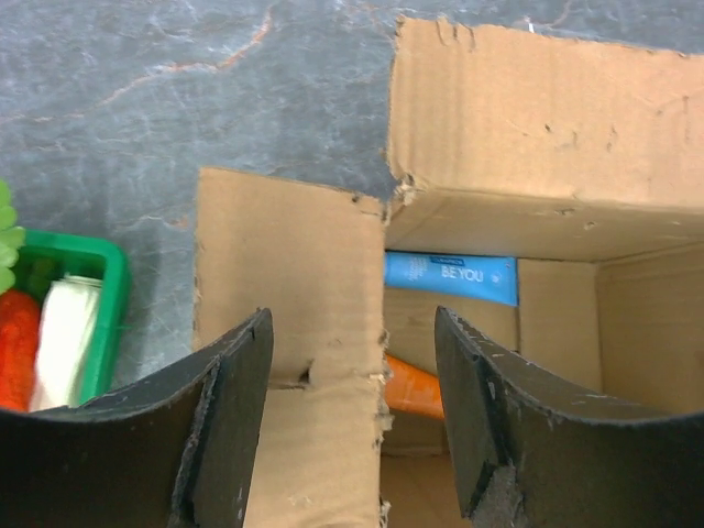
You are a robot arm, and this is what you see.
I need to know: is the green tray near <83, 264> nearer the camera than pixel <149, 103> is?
Yes.
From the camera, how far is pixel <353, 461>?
196 mm.
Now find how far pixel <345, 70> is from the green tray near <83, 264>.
293 mm.
